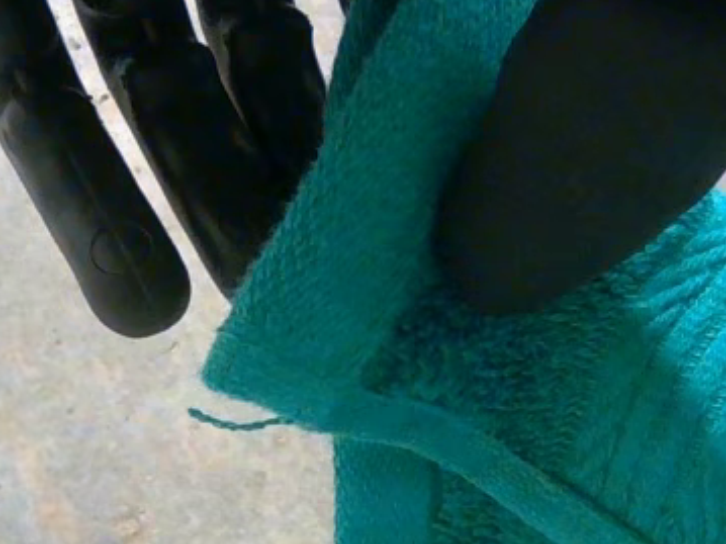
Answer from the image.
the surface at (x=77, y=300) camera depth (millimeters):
703
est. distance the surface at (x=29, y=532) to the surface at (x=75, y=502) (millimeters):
43
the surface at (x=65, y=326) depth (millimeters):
694
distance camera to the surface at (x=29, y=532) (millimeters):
638
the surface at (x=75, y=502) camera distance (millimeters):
652
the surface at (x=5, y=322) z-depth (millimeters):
685
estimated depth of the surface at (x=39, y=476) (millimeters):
653
